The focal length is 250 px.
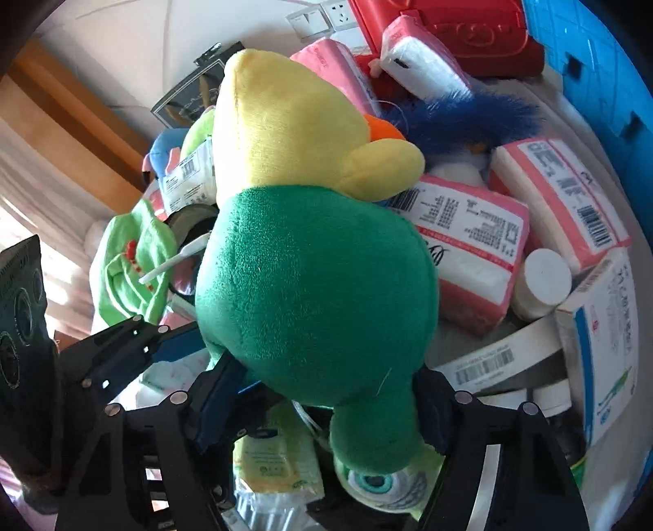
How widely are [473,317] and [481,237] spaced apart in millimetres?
44

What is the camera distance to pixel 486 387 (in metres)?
0.104

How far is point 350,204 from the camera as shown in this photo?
0.082 metres

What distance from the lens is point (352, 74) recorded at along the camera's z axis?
155 mm

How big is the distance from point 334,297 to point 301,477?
120mm

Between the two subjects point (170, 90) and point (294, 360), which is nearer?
point (294, 360)

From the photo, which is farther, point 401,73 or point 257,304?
point 401,73

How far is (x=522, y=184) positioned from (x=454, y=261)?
89mm

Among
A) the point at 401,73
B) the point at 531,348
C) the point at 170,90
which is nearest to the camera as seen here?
the point at 531,348

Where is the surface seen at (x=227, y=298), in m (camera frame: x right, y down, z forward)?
(-0.033, 0.007, 0.084)

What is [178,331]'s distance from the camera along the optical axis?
127 millimetres

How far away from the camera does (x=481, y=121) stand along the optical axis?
0.475ft

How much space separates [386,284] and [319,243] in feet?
0.081

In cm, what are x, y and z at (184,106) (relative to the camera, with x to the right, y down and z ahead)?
(-33.6, -42.4, 44.2)

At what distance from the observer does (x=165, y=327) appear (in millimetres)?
127

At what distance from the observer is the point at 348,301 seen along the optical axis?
76 mm

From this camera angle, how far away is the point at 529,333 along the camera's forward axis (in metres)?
0.101
